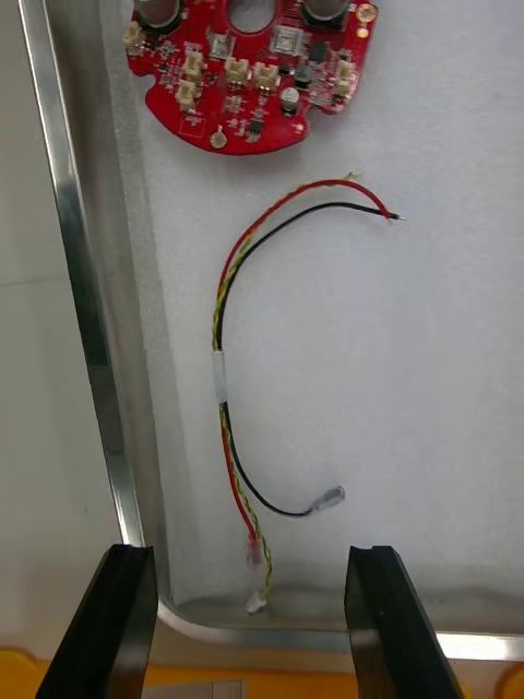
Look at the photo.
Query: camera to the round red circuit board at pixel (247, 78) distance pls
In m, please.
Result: 0.159
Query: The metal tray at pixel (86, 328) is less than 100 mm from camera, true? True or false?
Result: false
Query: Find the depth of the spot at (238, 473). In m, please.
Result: 0.206
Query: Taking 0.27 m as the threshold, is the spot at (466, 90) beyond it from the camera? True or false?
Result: false
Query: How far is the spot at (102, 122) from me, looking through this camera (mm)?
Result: 179
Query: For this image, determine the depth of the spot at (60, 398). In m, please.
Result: 0.225
